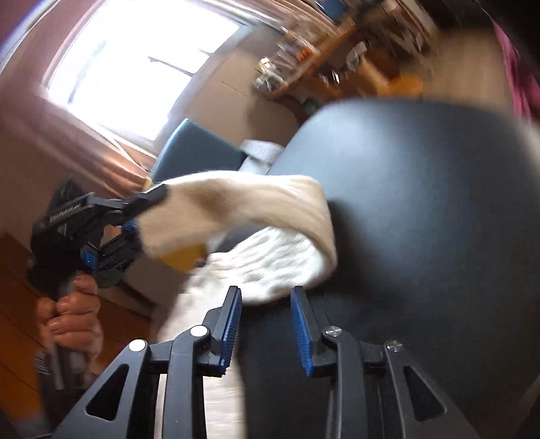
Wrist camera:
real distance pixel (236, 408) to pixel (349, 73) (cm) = 110
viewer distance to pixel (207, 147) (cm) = 91
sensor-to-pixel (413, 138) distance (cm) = 17
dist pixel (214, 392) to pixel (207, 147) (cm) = 96
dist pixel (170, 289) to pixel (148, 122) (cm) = 109
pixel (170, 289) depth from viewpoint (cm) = 119
